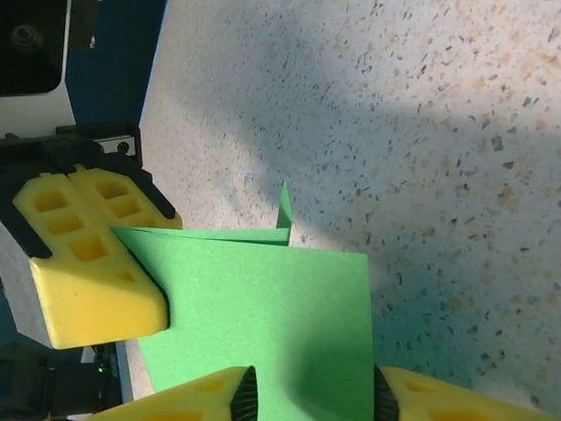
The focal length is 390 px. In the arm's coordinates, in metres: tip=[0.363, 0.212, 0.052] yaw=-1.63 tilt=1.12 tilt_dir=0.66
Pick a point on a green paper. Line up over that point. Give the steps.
Green paper: pixel (280, 310)
Going straight down, the gripper lands at: (327, 385)
Gap right in the picture ≈ -0.005 m
Gap up in the picture ≈ 0.018 m
Picture right, in the arm's axes = (cos(yaw), sin(yaw)) = (cos(-1.63), sin(-1.63)) = (-0.059, -0.998)
Picture up, in the arm's axes = (-sin(yaw), cos(yaw)) = (0.998, -0.059)
Move = gap right * picture right + gap up * picture up = -0.005 * (-0.059, -0.998) + 0.018 * (0.998, -0.059) = (0.018, 0.004) m
New position = tip + move = (0.363, 0.212) + (0.018, 0.004) = (0.381, 0.216) m
Length of the move = sqrt(0.018^2 + 0.004^2) = 0.018 m
Lined up to begin with (within 0.02 m)? 0.018 < 0.02, so yes
